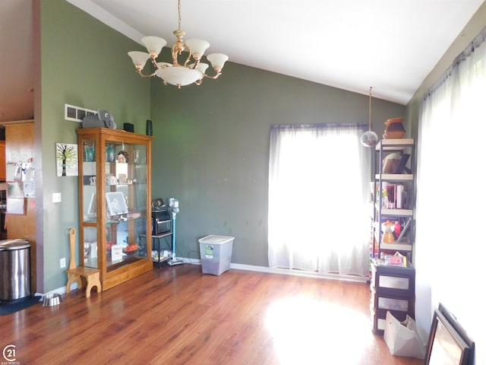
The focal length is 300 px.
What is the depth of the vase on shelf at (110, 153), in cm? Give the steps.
Edges: (110, 144), (110, 162)
Physical size ≈ 22.6 cm
Apparent size = 162 - 144 = 18 px
Depth = focal length × physical size / apparent size = 300 × 22.6 / 18 = 376.7 cm
